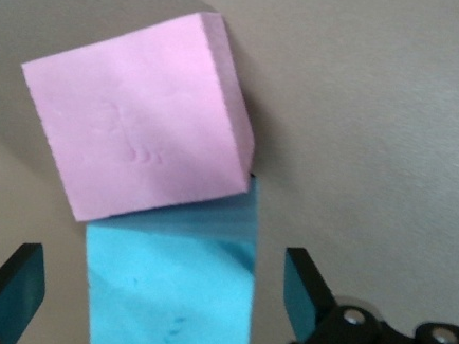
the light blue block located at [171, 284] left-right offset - Right 0.4 cm
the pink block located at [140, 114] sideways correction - Left 0.6 cm
